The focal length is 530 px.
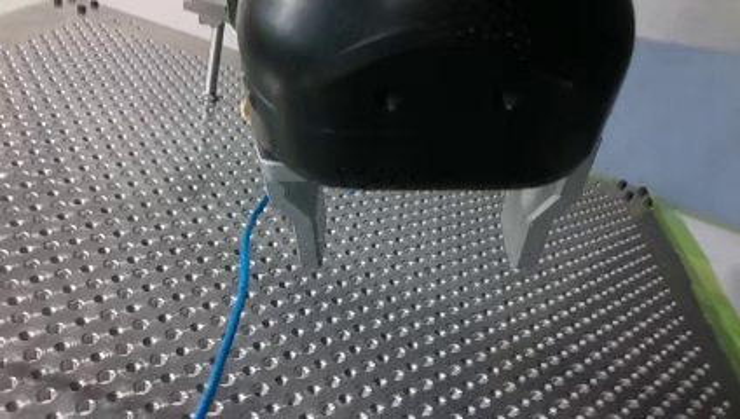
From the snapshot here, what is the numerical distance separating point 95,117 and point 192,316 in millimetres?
254

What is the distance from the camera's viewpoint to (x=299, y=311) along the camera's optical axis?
369mm

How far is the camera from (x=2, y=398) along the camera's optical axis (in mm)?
263

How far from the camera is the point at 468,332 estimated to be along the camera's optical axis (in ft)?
1.315

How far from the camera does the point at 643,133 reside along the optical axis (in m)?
0.914

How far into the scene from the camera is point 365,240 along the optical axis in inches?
17.96

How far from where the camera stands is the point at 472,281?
45.3 centimetres

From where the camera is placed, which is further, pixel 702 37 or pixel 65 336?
pixel 702 37

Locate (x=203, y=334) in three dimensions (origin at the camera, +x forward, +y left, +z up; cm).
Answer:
(33.0, 10.7, -6.7)

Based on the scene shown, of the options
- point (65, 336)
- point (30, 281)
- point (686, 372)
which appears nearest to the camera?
point (65, 336)

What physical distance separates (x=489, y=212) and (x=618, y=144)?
46.3 centimetres

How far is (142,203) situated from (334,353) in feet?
0.633

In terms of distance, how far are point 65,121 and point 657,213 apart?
0.681 meters

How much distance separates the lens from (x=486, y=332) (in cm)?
40.7

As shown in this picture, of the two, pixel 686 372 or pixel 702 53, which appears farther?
pixel 702 53

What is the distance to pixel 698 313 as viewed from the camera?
1.712 feet

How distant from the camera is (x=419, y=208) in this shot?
522 millimetres

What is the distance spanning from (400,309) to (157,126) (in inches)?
11.52

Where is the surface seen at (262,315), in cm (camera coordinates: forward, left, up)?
(35.6, 7.6, -6.0)

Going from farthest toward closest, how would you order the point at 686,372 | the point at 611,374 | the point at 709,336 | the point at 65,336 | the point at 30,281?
the point at 709,336 > the point at 686,372 > the point at 611,374 > the point at 30,281 > the point at 65,336

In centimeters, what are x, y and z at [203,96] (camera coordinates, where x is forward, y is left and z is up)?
(57.6, 18.7, 14.0)

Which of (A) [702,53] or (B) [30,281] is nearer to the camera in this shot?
(B) [30,281]

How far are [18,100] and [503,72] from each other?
52.2 cm
